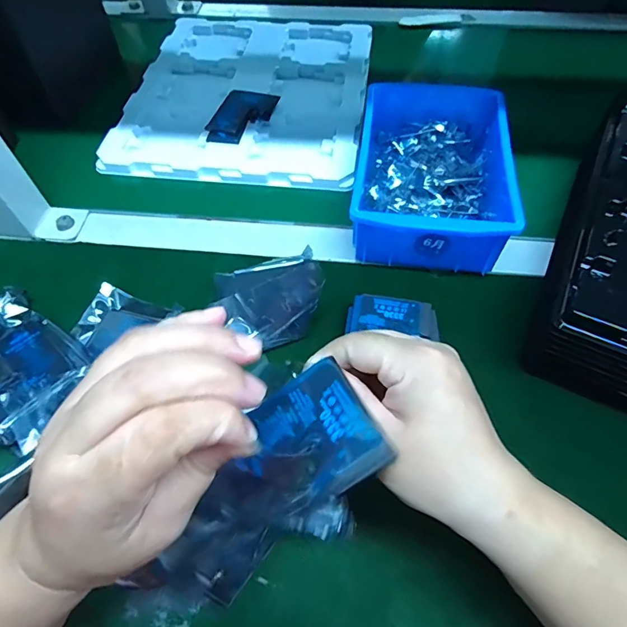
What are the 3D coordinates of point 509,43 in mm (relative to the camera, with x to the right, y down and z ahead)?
(280, -386, 635)

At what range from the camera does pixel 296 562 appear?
27.5cm

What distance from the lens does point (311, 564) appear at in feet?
0.898

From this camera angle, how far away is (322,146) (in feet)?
1.597

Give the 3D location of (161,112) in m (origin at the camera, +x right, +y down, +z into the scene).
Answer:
(-0.184, -0.244, 0.540)

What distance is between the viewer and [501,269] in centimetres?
38.9

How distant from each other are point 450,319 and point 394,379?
7.53 inches

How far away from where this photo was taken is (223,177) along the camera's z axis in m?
0.470

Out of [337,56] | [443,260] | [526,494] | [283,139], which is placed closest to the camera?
[526,494]

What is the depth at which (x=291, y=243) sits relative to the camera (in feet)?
1.354

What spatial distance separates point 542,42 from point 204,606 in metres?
0.762

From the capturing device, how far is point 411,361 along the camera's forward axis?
200 mm

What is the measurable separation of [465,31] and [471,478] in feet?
2.215

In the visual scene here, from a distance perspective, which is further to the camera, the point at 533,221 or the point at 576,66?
the point at 576,66

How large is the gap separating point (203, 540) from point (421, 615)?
13.7 centimetres

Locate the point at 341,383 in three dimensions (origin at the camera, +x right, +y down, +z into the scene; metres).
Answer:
(0.013, 0.033, 0.212)

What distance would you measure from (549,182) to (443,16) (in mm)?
352

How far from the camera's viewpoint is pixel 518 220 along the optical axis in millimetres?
339

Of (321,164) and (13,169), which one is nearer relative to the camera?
(13,169)

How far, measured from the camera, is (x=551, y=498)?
7.66 inches

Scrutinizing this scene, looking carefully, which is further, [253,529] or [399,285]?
[399,285]

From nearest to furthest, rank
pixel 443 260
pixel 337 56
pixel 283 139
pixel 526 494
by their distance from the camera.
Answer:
pixel 526 494
pixel 443 260
pixel 283 139
pixel 337 56

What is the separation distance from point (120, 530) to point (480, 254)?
32.4 cm
